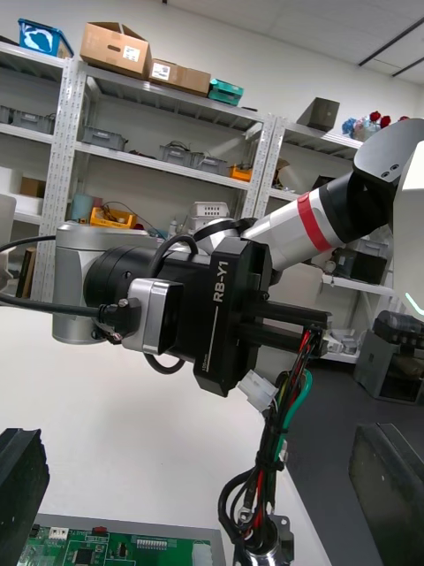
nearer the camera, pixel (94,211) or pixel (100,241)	pixel (100,241)
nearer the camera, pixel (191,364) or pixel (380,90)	pixel (191,364)
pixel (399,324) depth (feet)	9
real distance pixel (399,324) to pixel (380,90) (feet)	7
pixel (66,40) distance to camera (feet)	9
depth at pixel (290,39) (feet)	10
